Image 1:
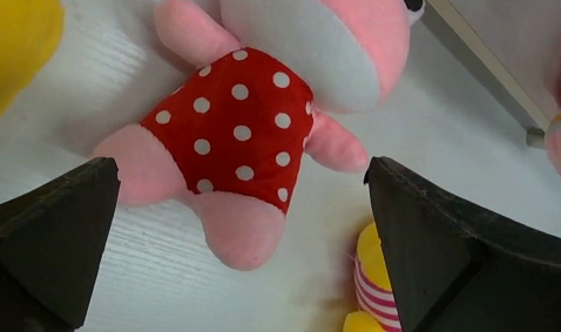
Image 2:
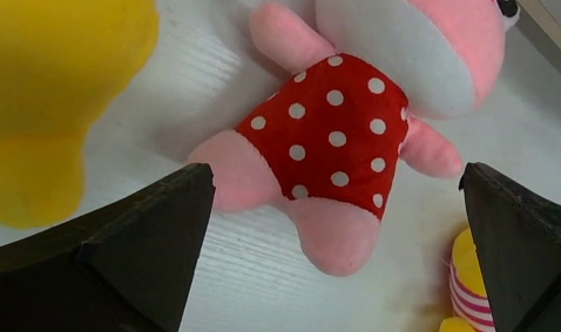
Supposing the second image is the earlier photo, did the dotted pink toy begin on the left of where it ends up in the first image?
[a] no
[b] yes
a
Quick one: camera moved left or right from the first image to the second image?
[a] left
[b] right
a
